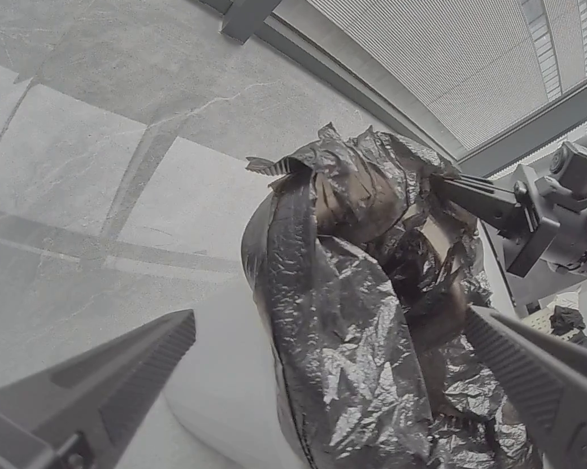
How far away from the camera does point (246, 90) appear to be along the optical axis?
1.770 feet

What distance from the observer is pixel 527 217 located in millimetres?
165

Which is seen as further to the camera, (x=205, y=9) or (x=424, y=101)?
(x=424, y=101)

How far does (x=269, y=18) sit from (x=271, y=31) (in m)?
0.04

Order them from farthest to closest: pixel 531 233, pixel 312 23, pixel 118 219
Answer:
1. pixel 312 23
2. pixel 118 219
3. pixel 531 233

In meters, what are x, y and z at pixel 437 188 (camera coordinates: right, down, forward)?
(0.111, -0.033, 0.206)

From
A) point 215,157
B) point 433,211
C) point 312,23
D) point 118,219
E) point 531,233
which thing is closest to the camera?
point 531,233

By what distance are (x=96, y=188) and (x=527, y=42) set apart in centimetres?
132.0

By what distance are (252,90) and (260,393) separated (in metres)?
0.53

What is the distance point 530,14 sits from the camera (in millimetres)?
592

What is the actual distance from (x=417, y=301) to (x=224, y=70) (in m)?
0.54

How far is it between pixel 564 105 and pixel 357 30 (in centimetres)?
118.8

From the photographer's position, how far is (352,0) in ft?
1.98

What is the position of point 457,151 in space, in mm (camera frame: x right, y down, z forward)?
(869, -413, 1347)

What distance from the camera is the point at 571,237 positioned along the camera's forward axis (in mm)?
161

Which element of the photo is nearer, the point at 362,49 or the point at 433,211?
the point at 433,211

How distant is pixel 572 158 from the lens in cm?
14.1

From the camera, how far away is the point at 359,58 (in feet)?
2.63

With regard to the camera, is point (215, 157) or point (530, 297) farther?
point (530, 297)

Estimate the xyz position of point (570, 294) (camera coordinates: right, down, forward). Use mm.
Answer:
(1296, 371, 1050)

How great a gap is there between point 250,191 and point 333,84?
555 millimetres

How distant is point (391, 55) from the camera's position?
2.564ft

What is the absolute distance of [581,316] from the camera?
3.087 ft
